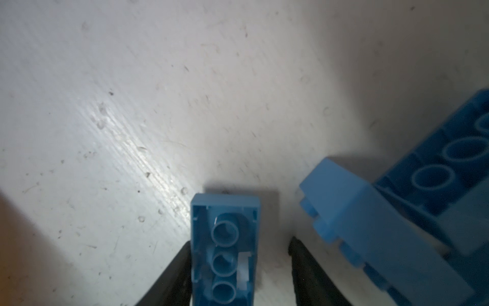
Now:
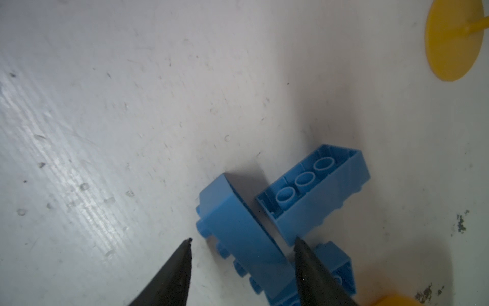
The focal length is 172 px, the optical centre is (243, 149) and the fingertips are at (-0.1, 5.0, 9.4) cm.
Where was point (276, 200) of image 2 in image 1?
[417, 186]
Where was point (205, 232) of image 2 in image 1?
[329, 236]
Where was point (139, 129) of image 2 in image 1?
[224, 122]
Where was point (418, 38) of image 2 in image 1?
out of view
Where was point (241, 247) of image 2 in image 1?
[386, 255]
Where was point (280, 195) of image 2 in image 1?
[420, 179]
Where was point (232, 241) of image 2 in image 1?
[372, 247]
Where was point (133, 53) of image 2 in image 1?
[206, 35]
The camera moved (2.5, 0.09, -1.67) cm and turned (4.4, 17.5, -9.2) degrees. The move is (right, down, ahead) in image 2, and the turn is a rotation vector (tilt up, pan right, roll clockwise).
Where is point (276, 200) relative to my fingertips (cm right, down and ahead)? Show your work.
Match in image 1: (417, 186)
Lens distortion: small
With the camera's turn undone = (417, 186) rotated by (-4.4, -17.5, 9.2) degrees = (329, 210)
Parallax in x = 329 - 276 = 53 px
Pixels from centre = 329 - 243 = 86 px
Depth = (focal length * move right - pixels from centre * move ahead) / parallax = (172 * 2.5 - 86 * (-1.67)) / 53 = (430 - (-143.62)) / 53 = 573.62 / 53 = 10.8 cm
Right of the camera ≈ 2.1 cm
Down from the camera ≈ 3.0 cm
From the fingertips = (right, down, depth) - fingertips = (2.1, 3.0, 10.8) - (-0.1, 5.0, 9.4) = (2.2, -2.0, 1.4) cm
If I closed now, would that point be between the fingertips? no
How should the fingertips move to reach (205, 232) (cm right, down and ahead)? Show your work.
Match in image 1: (329, 236)
Lens distortion: small
With the camera's turn undone = (329, 236) rotated by (-4.4, -17.5, 9.2) degrees = (258, 253)
Parallax in x = 258 - 205 = 53 px
Pixels from centre = 258 - 243 = 15 px
Depth = (focal length * move right - pixels from centre * move ahead) / parallax = (172 * 2.5 - 15 * (-1.67)) / 53 = (430 - (-25.05)) / 53 = 455.05 / 53 = 8.6 cm
Right of the camera ≈ -1.9 cm
Down from the camera ≈ 3.9 cm
From the fingertips = (right, down, depth) - fingertips = (-1.9, 3.9, 8.6) - (-0.1, 5.0, 9.4) = (-1.8, -1.1, -0.8) cm
If I closed now, would that point be between the fingertips? maybe
